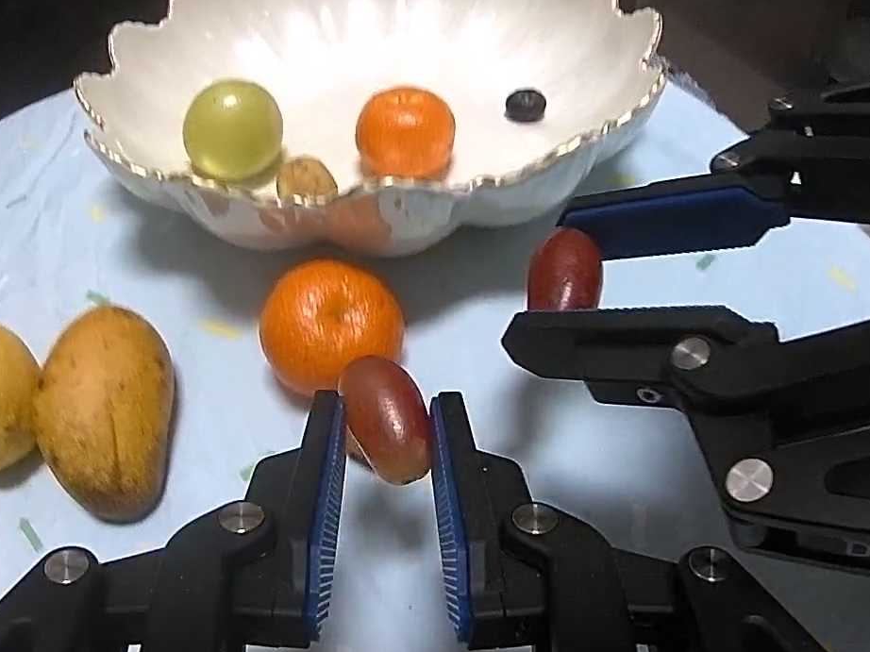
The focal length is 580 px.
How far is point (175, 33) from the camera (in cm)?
31.1
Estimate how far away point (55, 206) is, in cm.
28.5
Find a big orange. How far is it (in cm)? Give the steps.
Pixel: (327, 312)
Edges: (263, 352), (389, 292)
Apparent size = √((389 - 263)² + (352 - 292)²) = 140 px
True size ≈ 4.5 cm
Distance from the camera = focal length × true size / apparent size = 580 × 4.5 / 140 = 18.6 cm
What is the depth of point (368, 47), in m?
0.360
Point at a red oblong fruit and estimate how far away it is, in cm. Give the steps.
Pixel: (385, 406)
Edges: (376, 356), (398, 484)
Apparent size = √((398 - 376)² + (484 - 356)²) = 130 px
True size ≈ 2.8 cm
Distance from the camera = focal length × true size / apparent size = 580 × 2.8 / 130 = 12.5 cm
